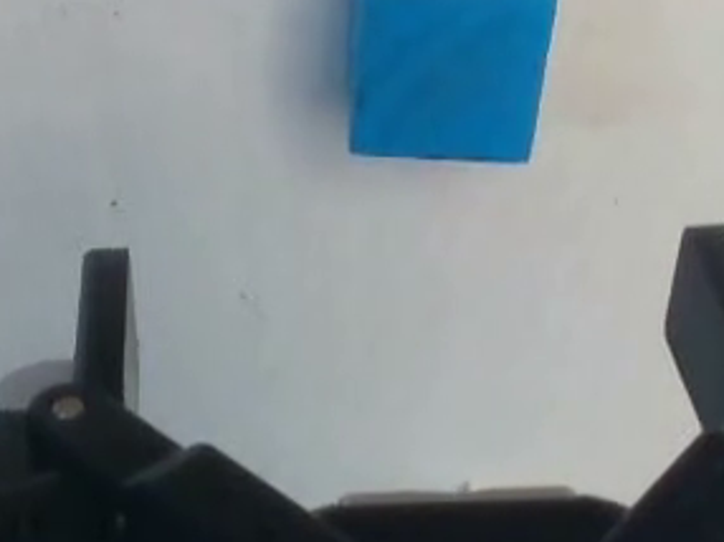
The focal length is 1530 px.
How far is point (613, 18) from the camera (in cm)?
43.8
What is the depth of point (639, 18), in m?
0.438
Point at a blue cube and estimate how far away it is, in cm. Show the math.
Position in the image: (451, 36)
Edge pixels: (349, 33), (551, 42)
Size in pixels = √((551 − 349)² + (42 − 33)²) = 202 px
Real size ≈ 5.1 cm
Depth = focal length × real size / size in pixels = 1530 × 5.1 / 202 = 38.6 cm
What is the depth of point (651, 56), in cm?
44.5
